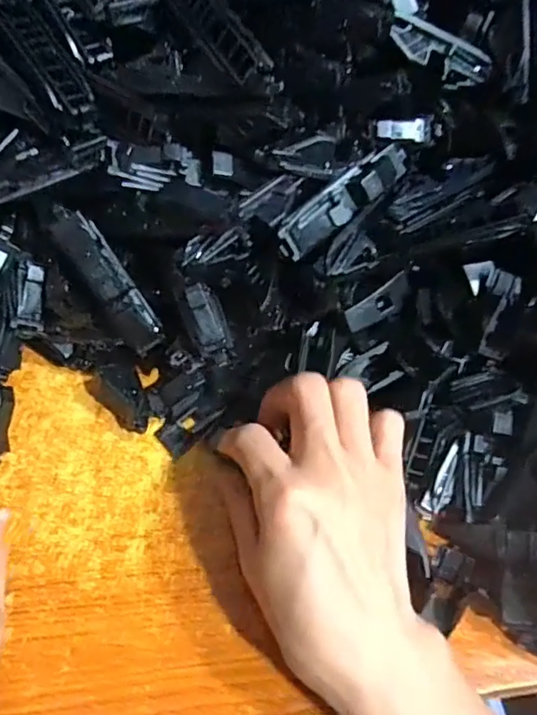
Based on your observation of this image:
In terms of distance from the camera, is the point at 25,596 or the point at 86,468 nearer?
the point at 25,596

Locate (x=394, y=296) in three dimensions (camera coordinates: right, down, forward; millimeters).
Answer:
(65, -31, 286)

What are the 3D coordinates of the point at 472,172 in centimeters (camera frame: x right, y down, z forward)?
(9.9, -9.0, 27.2)

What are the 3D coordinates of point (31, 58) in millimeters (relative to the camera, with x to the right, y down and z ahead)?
(-102, -129, 241)

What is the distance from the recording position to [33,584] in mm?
258

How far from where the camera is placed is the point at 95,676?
9.55 inches

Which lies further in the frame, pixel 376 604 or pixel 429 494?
pixel 429 494

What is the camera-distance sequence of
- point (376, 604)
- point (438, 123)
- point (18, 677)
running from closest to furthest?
point (376, 604) < point (18, 677) < point (438, 123)

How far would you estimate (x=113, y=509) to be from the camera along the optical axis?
0.906ft

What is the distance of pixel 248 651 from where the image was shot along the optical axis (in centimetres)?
25.0

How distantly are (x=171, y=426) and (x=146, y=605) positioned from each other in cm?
8.7

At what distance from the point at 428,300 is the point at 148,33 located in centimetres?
18.9

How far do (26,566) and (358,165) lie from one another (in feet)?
0.806

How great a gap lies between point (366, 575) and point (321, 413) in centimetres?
6.6

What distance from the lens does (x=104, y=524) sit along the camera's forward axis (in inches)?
10.74

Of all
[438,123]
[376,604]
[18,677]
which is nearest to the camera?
[376,604]

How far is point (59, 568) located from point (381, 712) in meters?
0.154

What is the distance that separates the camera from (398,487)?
24.1 centimetres

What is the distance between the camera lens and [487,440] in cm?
27.6

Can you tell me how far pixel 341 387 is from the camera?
0.243 metres

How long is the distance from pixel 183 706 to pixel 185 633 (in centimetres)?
2.8

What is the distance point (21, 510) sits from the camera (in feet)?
0.900
